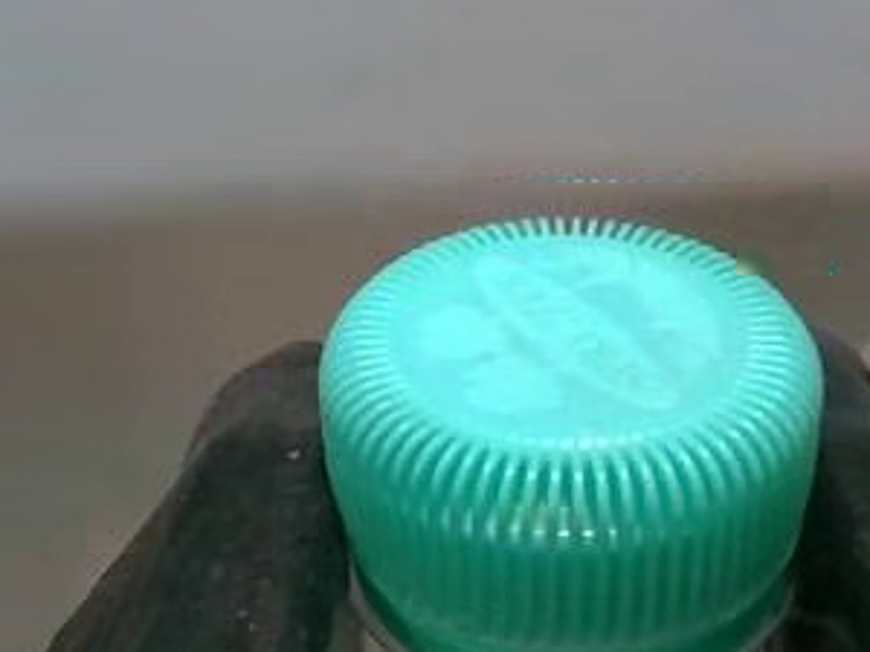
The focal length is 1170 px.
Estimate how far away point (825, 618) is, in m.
0.066
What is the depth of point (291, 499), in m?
0.066
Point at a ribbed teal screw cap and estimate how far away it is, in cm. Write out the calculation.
Location: (569, 407)
Endpoints: (329, 463), (813, 463)
Size in the image = 813 − 329 = 484 px
True size ≈ 2.8 cm
Depth = focal length × true size / size in the image = 1170 × 2.8 / 484 = 6.8 cm
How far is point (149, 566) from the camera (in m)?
0.065
